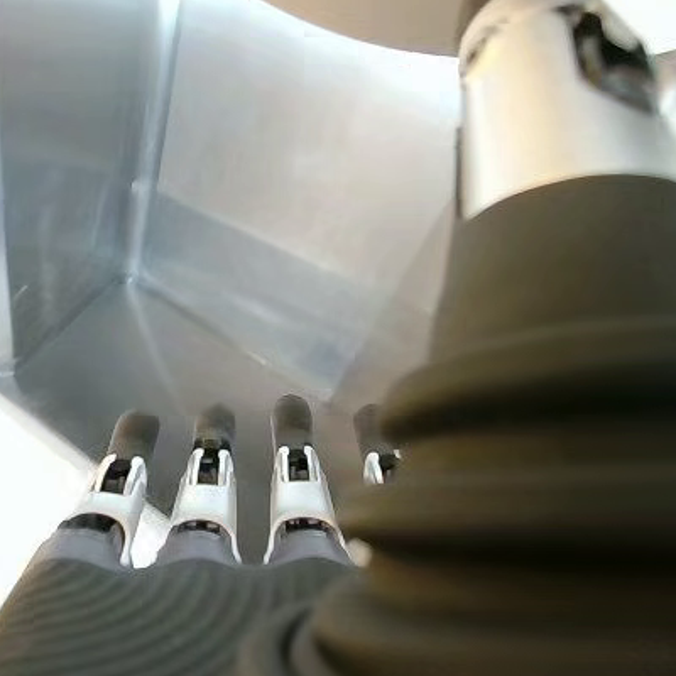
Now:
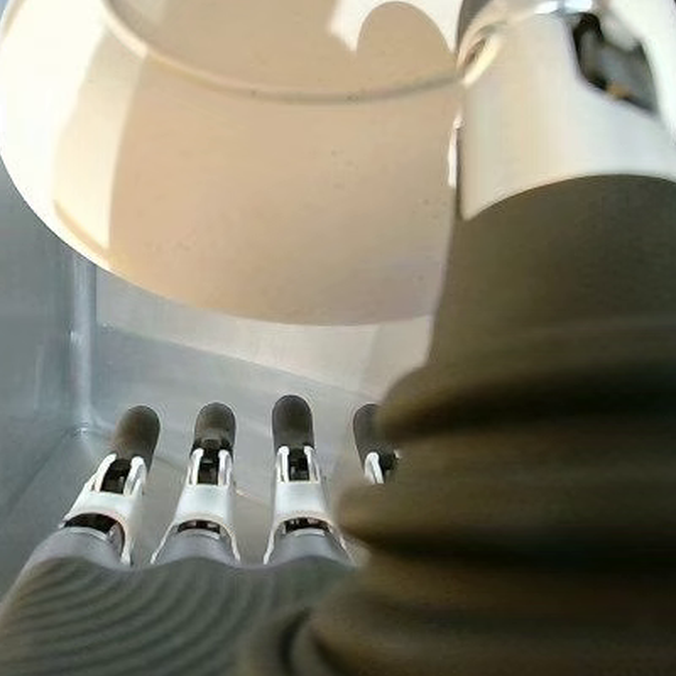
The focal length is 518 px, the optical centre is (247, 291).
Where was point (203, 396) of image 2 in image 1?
[247, 266]
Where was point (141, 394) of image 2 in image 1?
[188, 254]
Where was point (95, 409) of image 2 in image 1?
[143, 265]
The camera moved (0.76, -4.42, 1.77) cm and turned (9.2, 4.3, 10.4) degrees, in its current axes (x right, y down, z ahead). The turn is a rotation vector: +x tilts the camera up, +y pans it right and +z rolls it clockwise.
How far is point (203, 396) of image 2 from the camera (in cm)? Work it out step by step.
Same point in image 1: (247, 266)
Lens distortion: small
Without the rotation = (247, 266) rotated by (-9.2, -4.3, -10.4) degrees = (211, 353)
Shift in y = 353 − 396 = -43 px
Pixels from centre = 353 − 291 = 62 px
Depth = (focal length × move down − pixels from centre × move ahead) / shift = (518 × (-4.42) − 62 × 1.77) / (-43) = (-2289.56 − 109.74) / (-43) = -2399.3 / (-43) = 55.8 cm
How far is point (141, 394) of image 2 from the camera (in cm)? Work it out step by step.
Same point in image 1: (188, 254)
Lens distortion: small
Without the rotation = (188, 254) rotated by (-9.2, -4.3, -10.4) degrees = (150, 352)
Shift in y = 352 − 394 = -42 px
Pixels from centre = 352 − 291 = 61 px
Depth = (focal length × move down − pixels from centre × move ahead) / shift = (518 × (-4.42) − 61 × 1.77) / (-42) = (-2289.56 − 107.97) / (-42) = -2397.53 / (-42) = 57.1 cm
